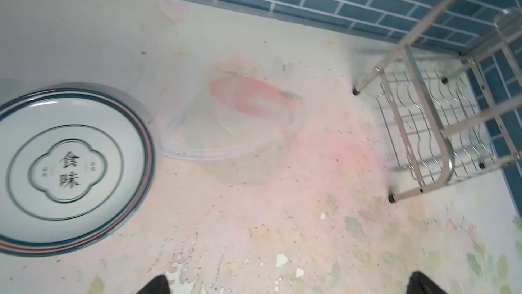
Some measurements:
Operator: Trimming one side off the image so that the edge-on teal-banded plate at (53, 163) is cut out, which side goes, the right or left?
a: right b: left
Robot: b
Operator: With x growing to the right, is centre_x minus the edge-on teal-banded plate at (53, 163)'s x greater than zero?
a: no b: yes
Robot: b
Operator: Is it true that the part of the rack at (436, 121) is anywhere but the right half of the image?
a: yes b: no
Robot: b
